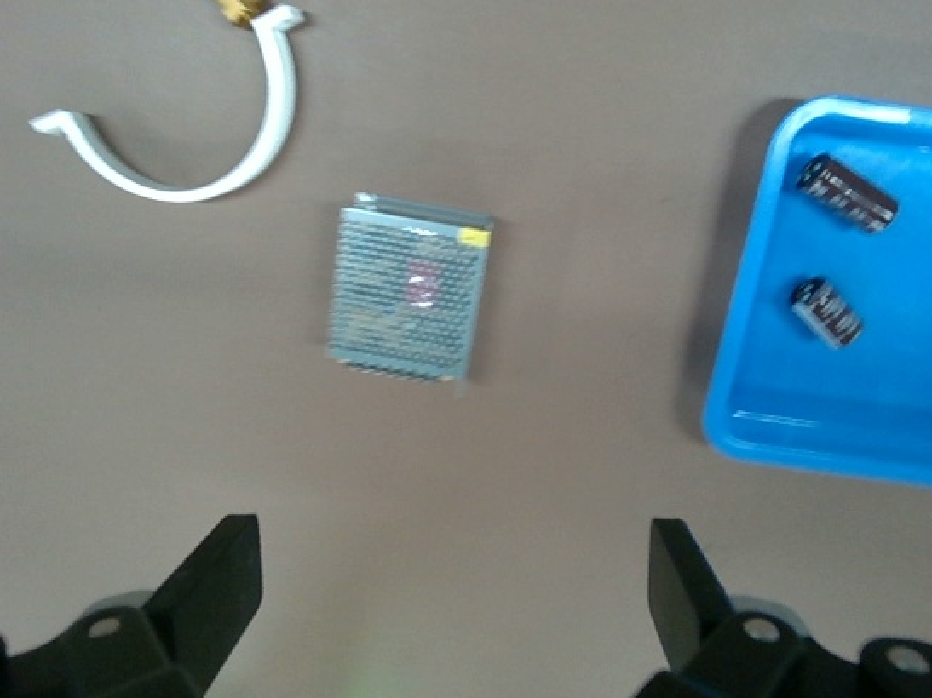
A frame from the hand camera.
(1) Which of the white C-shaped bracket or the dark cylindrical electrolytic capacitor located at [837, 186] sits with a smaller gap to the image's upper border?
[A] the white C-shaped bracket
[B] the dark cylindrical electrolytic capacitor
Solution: A
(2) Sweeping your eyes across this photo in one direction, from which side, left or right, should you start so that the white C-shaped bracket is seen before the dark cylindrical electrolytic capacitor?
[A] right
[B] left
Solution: B
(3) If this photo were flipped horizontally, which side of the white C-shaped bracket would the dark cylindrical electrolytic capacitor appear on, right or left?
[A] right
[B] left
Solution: B
